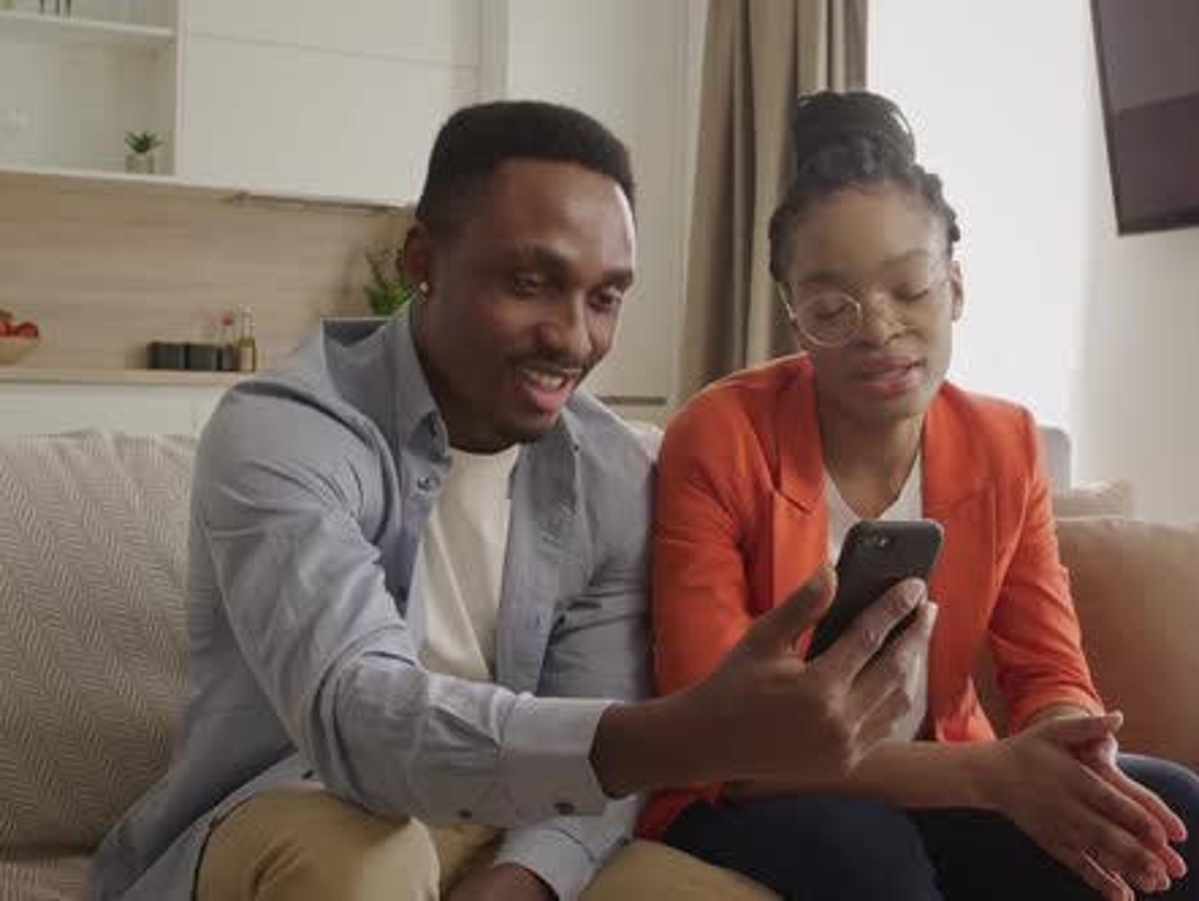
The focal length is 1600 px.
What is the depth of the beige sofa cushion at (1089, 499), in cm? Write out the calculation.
Endpoints: (1051, 500), (1136, 497)
True size ≈ 11.9 cm
Size in pixels = √((1136 − 1051)² + (500 − 497)²) = 85 px
Depth = focal length × true size / size in pixels = 1600 × 11.9 / 85 = 224.0 cm
